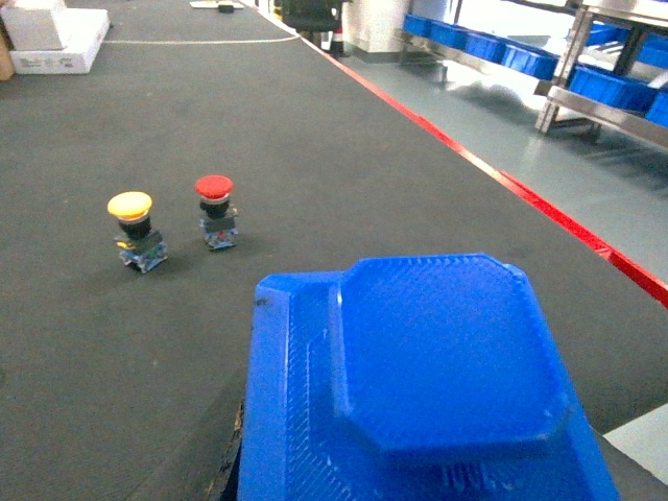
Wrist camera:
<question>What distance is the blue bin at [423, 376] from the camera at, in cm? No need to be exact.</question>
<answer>6 centimeters</answer>
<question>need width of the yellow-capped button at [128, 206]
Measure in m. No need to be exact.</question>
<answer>0.04 meters</answer>
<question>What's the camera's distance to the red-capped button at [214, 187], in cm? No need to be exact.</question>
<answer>44 centimeters</answer>
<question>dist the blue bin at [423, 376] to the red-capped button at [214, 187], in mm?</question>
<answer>413 millimeters</answer>
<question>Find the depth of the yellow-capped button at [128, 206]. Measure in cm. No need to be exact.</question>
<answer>40 centimeters</answer>
